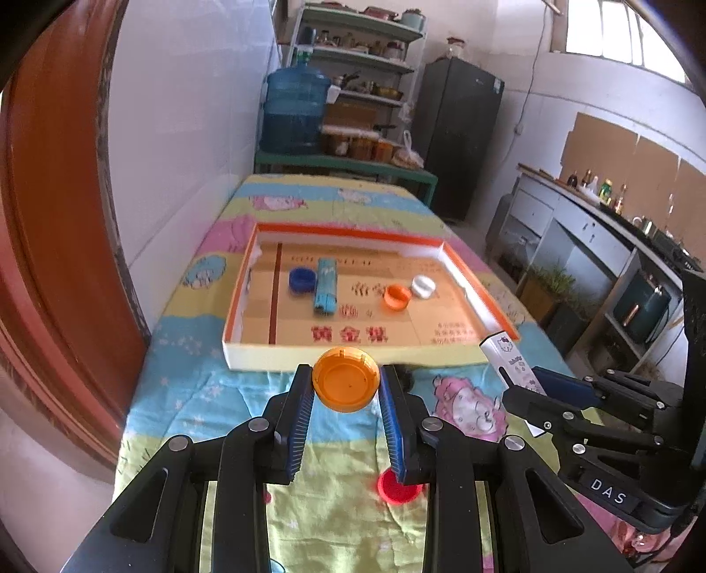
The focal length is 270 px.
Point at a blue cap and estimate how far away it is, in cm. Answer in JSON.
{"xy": [302, 279], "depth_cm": 30.4}
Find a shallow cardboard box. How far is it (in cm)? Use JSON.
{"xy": [294, 357], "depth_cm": 21.1}
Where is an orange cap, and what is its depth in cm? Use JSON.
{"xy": [347, 380], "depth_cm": 12.2}
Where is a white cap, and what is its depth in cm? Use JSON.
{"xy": [424, 287], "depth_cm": 34.0}
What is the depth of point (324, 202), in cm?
57.3
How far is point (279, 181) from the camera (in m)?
0.671
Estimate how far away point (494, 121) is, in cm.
169.9
